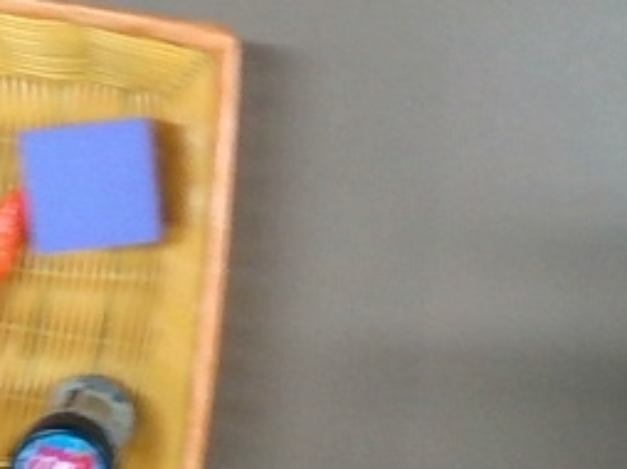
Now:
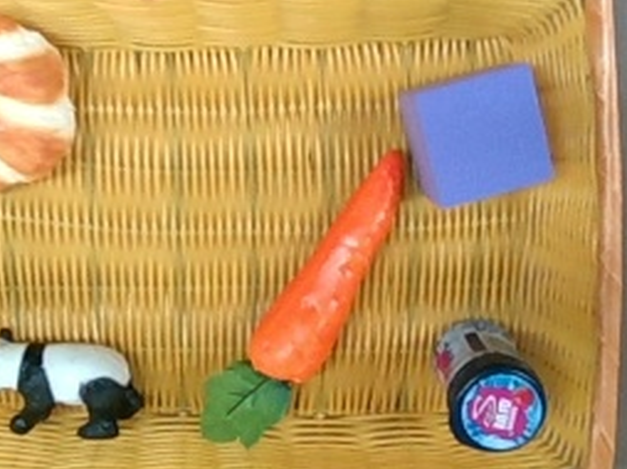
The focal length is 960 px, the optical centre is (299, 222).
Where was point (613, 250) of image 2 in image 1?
[209, 323]
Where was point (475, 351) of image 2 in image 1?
[59, 408]
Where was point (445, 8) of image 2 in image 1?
[86, 51]
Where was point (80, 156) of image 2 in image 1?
out of view
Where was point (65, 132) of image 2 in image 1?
out of view
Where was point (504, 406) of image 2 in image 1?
[65, 468]
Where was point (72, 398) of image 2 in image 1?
out of view
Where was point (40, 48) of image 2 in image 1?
out of view
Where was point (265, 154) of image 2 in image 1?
out of view
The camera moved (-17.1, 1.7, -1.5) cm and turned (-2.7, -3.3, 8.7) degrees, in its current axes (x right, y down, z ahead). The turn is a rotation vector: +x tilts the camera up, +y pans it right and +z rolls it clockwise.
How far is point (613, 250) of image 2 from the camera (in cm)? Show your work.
In image 1: (209, 323)
Lens distortion: small
Without the rotation = (209, 323) rotated by (2.7, 3.3, -8.7) degrees = (277, 286)
Disparity in x = 277 - 613 = -336 px
Pixels from centre = 277 - 299 = -22 px
Depth = (focal length * move right - pixels from centre * move ahead) / disparity = (960 * (-17.1) - (-22) * (-1.5)) / (-336) = (-16416 - 33) / (-336) = -16449 / (-336) = 49.0 cm
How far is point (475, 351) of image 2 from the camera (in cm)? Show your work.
In image 1: (59, 408)
Lens distortion: small
Without the rotation = (59, 408) rotated by (2.7, 3.3, -8.7) degrees = (145, 389)
Disparity in x = 145 - 475 = -330 px
Pixels from centre = 145 - 299 = -154 px
Depth = (focal length * move right - pixels from centre * move ahead) / disparity = (960 * (-17.1) - (-154) * (-1.5)) / (-330) = (-16416 - 231) / (-330) = -16647 / (-330) = 50.4 cm
